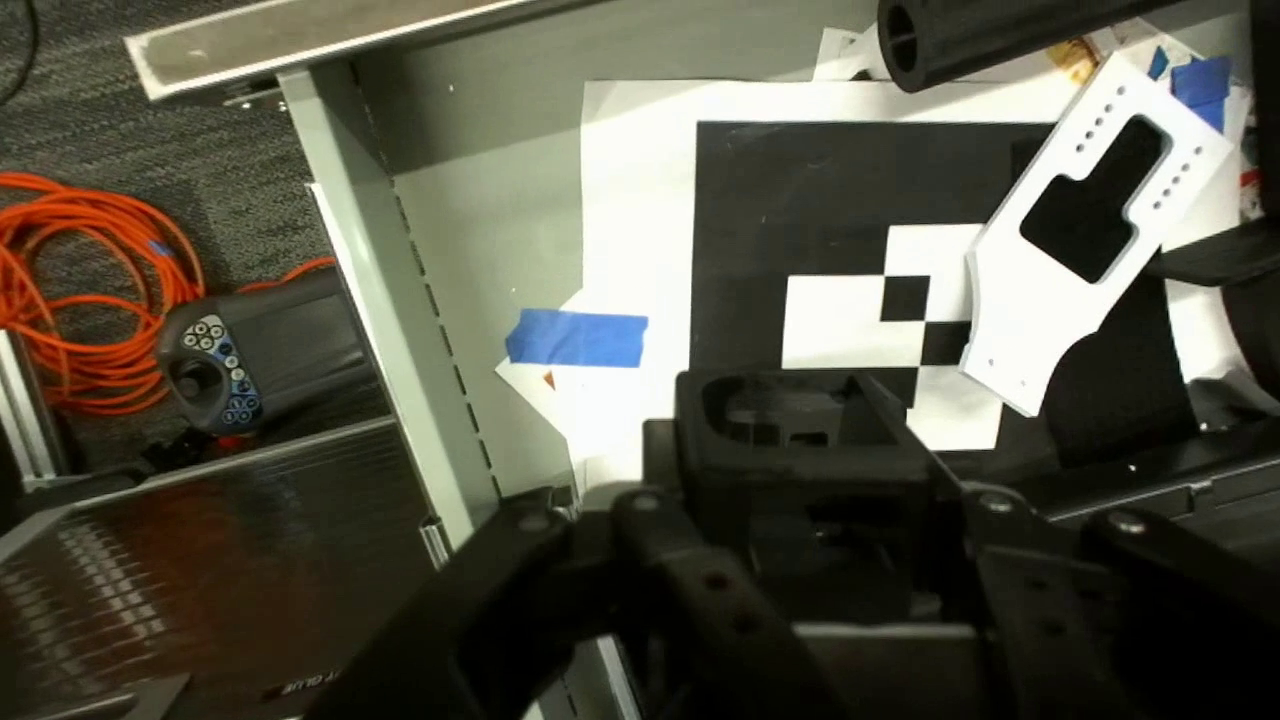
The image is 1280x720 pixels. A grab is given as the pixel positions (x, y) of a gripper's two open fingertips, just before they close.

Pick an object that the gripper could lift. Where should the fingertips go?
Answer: [[922, 322], [1073, 381]]

